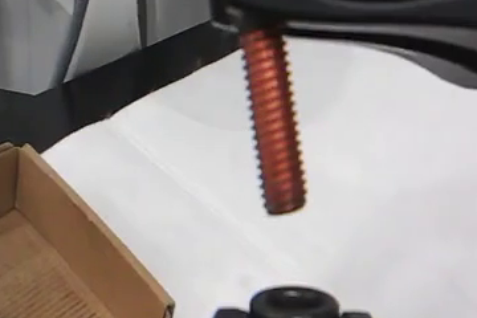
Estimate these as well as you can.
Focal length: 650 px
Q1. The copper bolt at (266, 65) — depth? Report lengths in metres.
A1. The copper bolt at (266, 65) sits about 0.117 metres away.

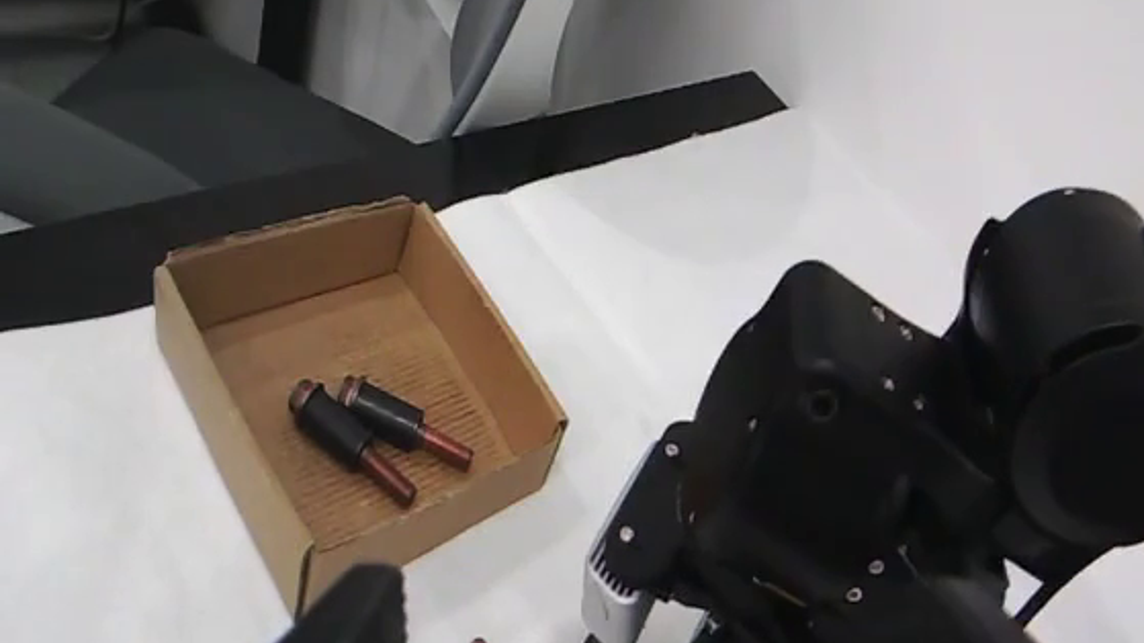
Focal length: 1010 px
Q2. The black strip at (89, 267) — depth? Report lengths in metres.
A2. The black strip at (89, 267) sits about 0.474 metres away.

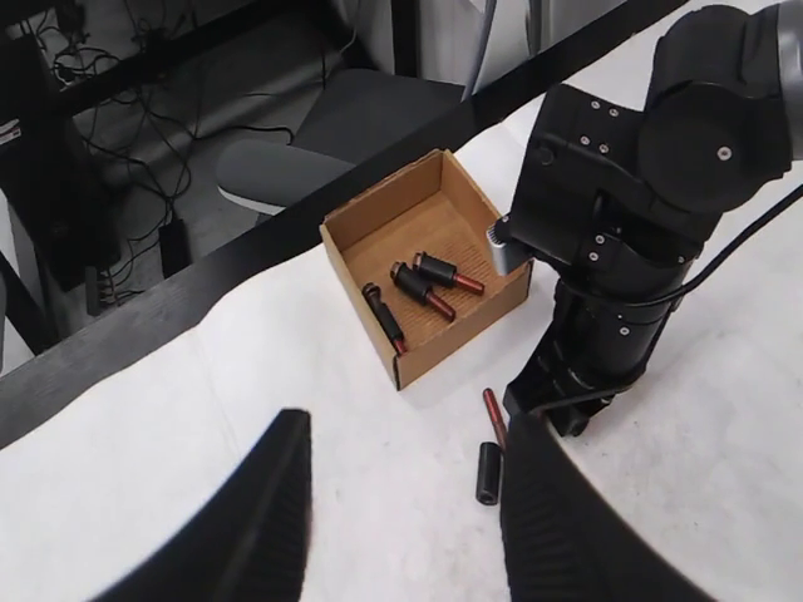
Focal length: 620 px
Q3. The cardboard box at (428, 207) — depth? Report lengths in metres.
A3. The cardboard box at (428, 207) sits about 0.615 metres away.

